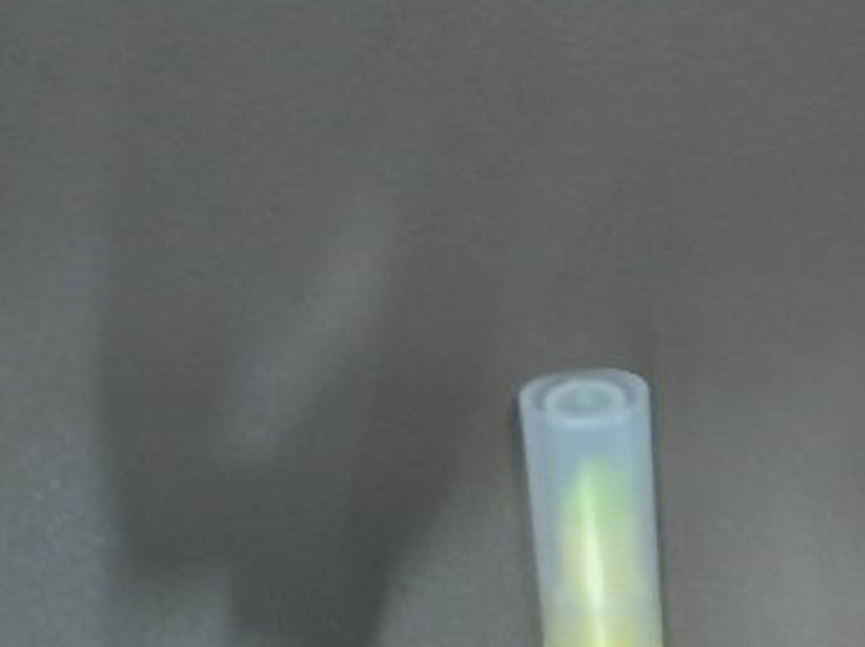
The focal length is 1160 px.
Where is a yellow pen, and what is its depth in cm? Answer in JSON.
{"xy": [587, 420], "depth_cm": 13.9}
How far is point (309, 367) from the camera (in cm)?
14.5
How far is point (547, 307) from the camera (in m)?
0.146
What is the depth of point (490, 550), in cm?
15.4
